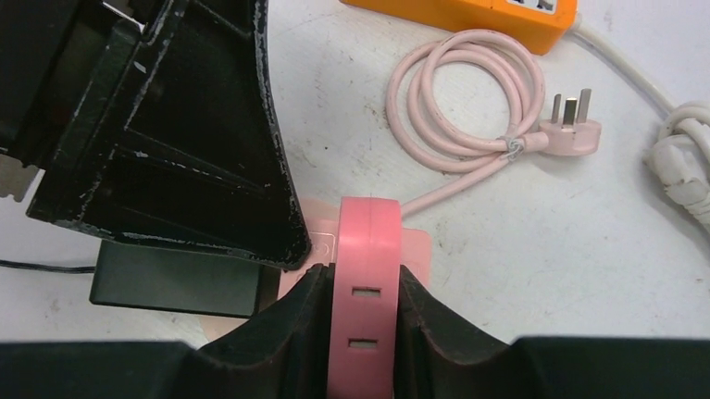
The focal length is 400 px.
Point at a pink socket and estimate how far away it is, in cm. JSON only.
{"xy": [368, 230], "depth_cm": 10.2}
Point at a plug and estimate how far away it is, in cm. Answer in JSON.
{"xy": [573, 133], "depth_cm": 24.7}
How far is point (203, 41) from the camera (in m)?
0.099
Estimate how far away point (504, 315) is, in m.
0.250
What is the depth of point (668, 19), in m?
0.300
